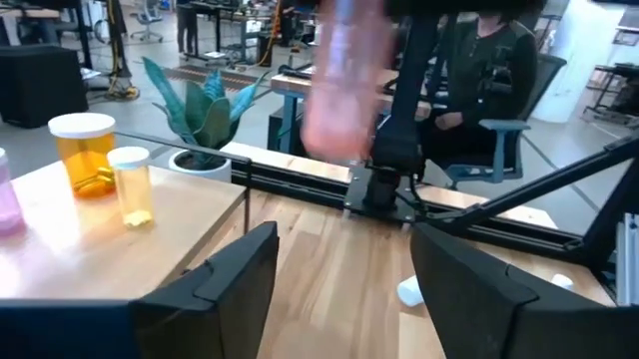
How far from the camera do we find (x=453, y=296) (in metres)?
0.08

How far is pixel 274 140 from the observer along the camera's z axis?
207.4cm

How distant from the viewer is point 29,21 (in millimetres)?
2856

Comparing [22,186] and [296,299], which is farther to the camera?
[296,299]

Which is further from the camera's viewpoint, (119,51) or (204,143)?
(119,51)

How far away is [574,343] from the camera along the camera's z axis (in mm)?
49

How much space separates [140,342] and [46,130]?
3.42 meters

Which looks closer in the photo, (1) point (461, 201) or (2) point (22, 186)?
(2) point (22, 186)

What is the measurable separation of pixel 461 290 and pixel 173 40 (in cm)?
656.7

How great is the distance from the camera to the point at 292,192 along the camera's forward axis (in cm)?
62.1

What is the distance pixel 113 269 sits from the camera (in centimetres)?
22.1

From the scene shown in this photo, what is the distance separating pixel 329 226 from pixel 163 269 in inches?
13.82

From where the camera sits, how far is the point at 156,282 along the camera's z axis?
217 mm

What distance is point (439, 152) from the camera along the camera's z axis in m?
1.71

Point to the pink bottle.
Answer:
(339, 84)

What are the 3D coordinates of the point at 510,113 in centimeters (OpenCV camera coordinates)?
(85.2, -31.1, 144.6)

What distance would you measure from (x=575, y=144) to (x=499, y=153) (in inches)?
118.55

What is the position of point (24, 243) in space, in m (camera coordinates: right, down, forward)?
(-0.214, 0.045, 0.231)
